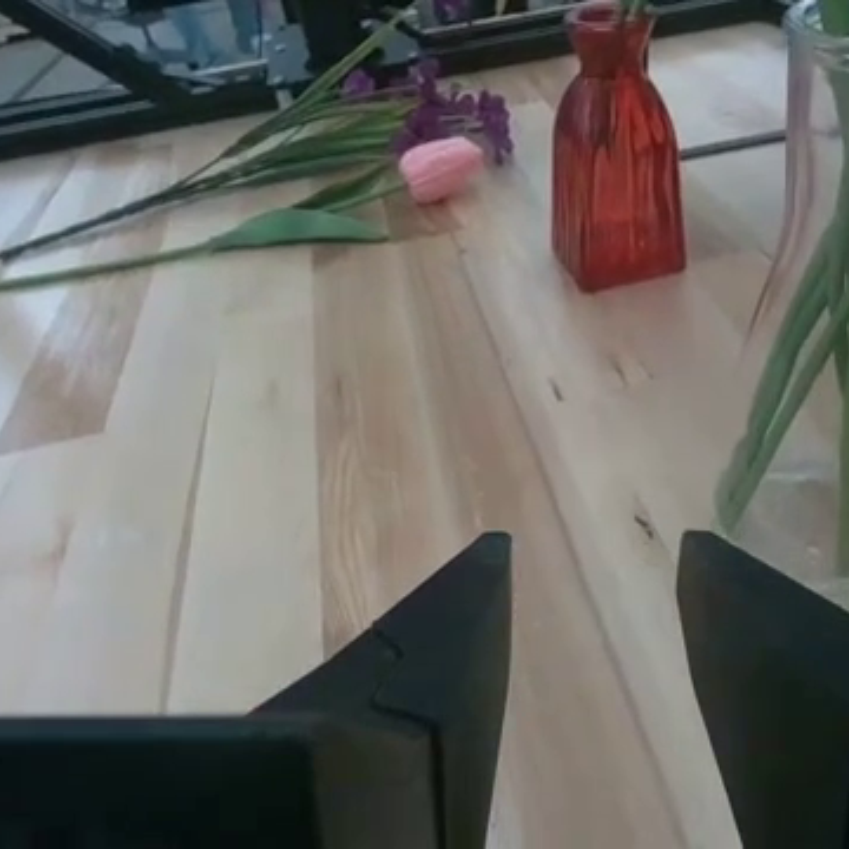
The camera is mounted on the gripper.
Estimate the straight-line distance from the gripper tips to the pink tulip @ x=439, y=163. Roughly 14.6 in.
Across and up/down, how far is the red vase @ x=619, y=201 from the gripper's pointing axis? Right 1.2 in and up 1.2 in.
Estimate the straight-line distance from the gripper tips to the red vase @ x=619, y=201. Roughly 10.0 in.
